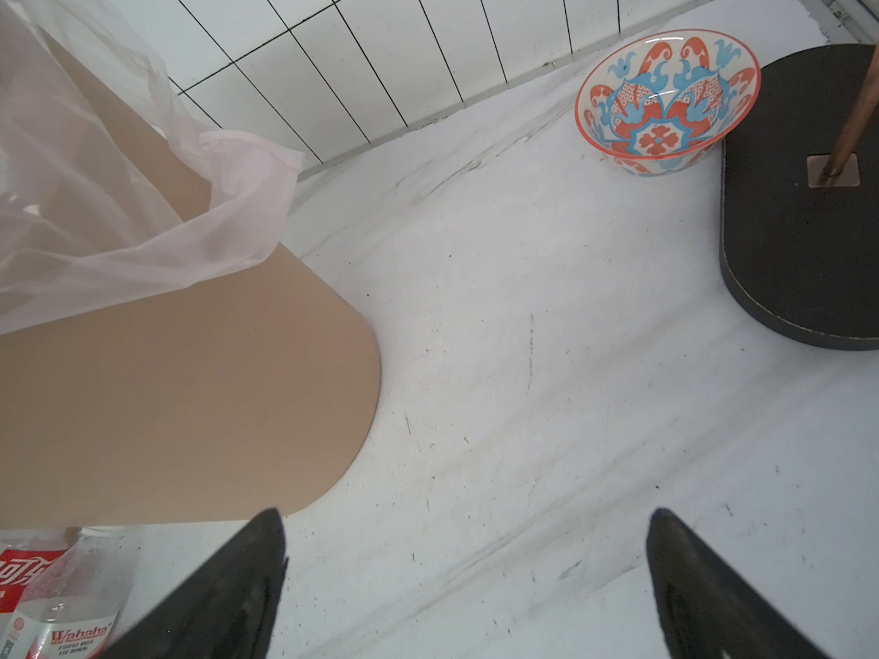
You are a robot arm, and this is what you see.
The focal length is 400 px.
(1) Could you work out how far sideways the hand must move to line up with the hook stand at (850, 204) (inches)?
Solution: right 9.5 inches
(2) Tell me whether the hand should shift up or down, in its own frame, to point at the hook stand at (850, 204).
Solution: up
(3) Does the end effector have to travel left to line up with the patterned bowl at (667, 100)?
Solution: no
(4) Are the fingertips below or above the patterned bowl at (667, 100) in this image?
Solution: below
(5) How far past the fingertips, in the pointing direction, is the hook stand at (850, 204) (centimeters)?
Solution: ~19.2 centimeters
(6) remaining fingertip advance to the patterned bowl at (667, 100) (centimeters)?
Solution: ~32.0 centimeters
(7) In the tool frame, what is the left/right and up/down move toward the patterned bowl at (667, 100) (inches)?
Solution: right 6.7 inches / up 3.1 inches
